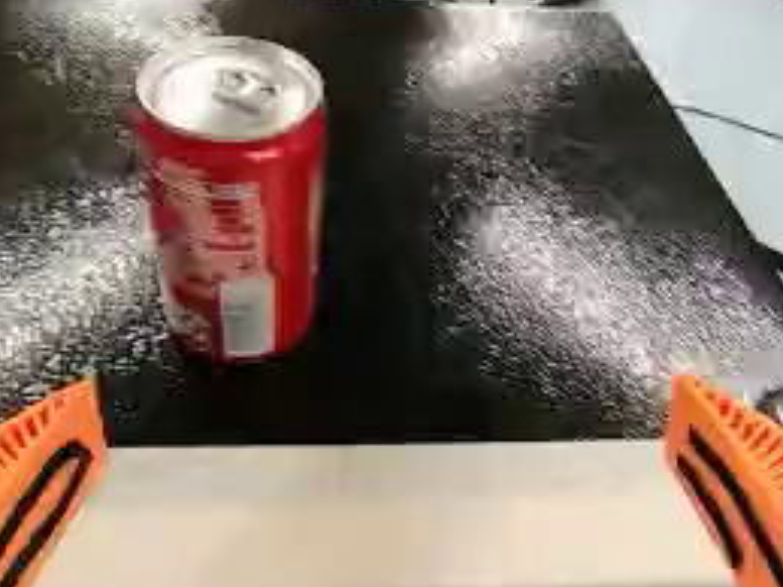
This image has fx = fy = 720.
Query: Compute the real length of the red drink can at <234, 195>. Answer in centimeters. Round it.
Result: I'd say 11 cm.
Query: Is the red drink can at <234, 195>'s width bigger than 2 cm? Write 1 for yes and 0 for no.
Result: 1
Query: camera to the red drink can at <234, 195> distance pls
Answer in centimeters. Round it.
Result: I'd estimate 21 cm.
